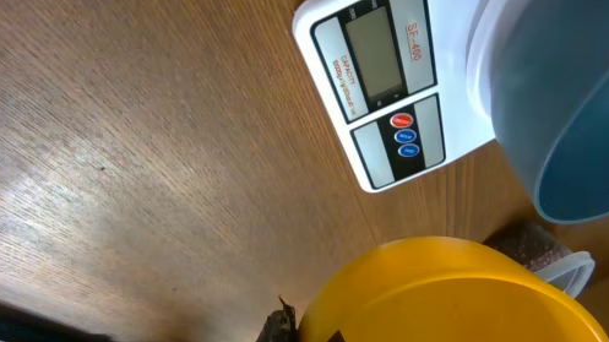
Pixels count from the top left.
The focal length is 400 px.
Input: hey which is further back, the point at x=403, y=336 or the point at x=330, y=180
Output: point at x=330, y=180
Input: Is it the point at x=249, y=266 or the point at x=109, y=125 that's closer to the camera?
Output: point at x=109, y=125
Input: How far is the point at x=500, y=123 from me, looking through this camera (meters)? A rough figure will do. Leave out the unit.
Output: 0.20
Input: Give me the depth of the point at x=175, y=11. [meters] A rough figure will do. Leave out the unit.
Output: 0.18
